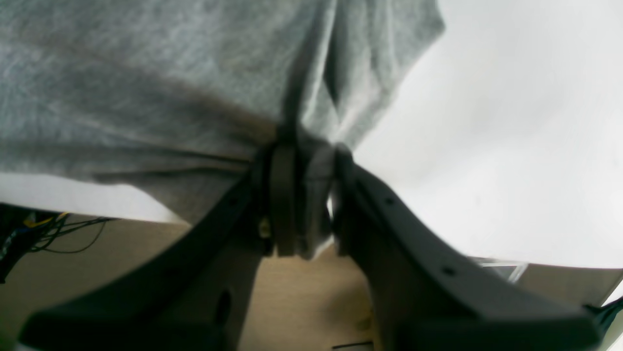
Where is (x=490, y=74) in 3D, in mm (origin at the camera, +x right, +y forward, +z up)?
(78, 116, 44)

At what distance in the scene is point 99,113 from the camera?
97 millimetres

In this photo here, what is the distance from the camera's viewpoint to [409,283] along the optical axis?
0.205 ft

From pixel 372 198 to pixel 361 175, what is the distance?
15mm

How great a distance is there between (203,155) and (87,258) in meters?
1.360

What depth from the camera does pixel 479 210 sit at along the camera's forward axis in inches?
6.15

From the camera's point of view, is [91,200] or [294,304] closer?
[91,200]

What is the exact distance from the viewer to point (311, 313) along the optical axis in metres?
1.411

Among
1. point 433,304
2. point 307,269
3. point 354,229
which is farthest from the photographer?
point 307,269

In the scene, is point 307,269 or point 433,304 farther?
point 307,269

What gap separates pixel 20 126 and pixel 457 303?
0.150 metres

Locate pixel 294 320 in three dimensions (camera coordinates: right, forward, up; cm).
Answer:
(-9.9, 142.7, -77.4)

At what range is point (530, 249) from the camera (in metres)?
0.180

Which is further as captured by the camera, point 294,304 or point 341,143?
point 294,304

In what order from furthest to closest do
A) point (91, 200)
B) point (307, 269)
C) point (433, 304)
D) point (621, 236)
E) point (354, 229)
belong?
point (307, 269) → point (621, 236) → point (91, 200) → point (354, 229) → point (433, 304)

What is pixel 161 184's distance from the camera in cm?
11.2

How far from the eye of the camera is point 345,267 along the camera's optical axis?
4.208 ft

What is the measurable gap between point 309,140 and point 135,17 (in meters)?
0.071

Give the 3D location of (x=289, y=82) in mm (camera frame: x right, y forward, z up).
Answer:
(-9, 97, 34)

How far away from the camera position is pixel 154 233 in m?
1.075

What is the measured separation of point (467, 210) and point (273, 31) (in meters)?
0.140

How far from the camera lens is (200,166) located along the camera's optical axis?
0.367 feet

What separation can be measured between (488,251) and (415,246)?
0.148m
